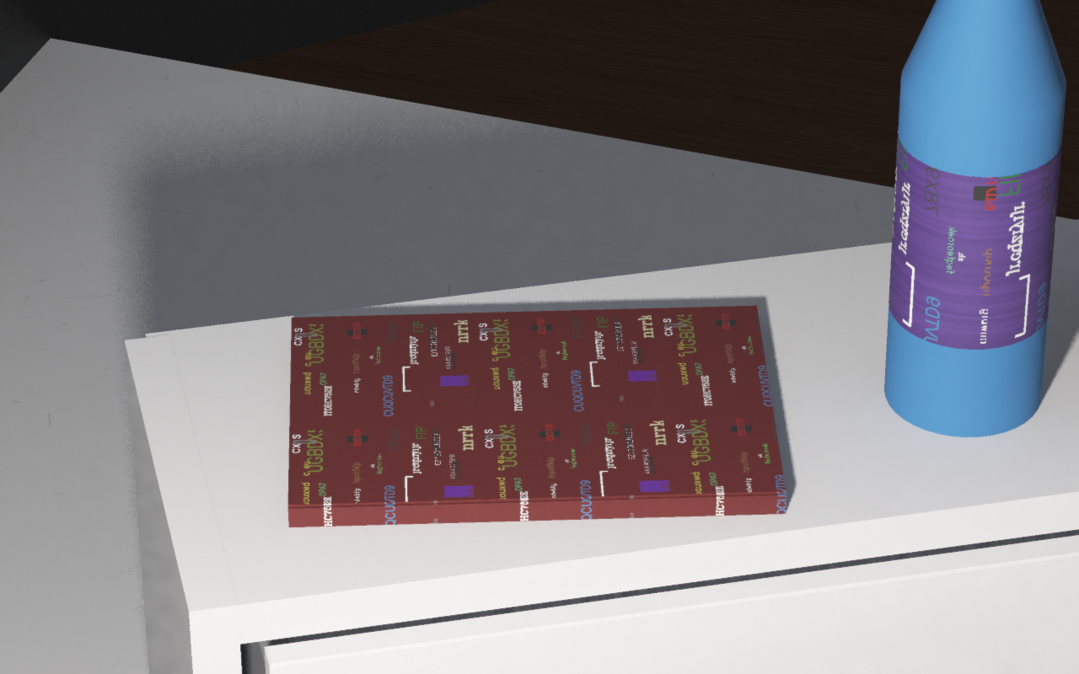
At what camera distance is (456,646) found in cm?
143.4

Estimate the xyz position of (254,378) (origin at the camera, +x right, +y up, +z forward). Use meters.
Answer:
(-0.110, -0.016, 1.536)

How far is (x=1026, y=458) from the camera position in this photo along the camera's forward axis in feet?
4.888

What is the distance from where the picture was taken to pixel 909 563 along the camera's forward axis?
146.9 cm

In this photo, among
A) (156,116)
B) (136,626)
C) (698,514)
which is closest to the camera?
(698,514)

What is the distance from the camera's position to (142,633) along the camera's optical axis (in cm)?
187.4

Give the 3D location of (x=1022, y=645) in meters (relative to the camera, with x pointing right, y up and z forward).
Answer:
(0.181, -0.116, 1.492)

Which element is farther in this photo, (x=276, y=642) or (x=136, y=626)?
(x=136, y=626)

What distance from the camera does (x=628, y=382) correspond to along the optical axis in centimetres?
151.5

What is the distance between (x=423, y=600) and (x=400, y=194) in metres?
0.785

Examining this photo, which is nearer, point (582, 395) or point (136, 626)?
point (582, 395)

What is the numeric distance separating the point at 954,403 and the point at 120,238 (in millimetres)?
775

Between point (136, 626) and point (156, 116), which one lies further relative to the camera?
point (156, 116)

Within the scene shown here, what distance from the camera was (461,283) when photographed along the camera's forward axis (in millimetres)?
2123

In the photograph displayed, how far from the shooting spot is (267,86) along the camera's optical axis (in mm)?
2297

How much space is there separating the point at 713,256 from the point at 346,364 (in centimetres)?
64.2

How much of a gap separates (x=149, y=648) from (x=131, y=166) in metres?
0.639

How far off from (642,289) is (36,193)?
2.278 ft

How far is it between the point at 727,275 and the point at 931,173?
0.168 m

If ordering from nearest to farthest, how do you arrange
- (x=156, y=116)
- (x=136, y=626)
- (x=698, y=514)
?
(x=698, y=514) < (x=136, y=626) < (x=156, y=116)

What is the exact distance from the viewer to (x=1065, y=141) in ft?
11.501

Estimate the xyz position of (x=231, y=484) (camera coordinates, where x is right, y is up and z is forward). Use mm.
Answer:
(-114, -55, 1478)

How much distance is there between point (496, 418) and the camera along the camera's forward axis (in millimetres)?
1496
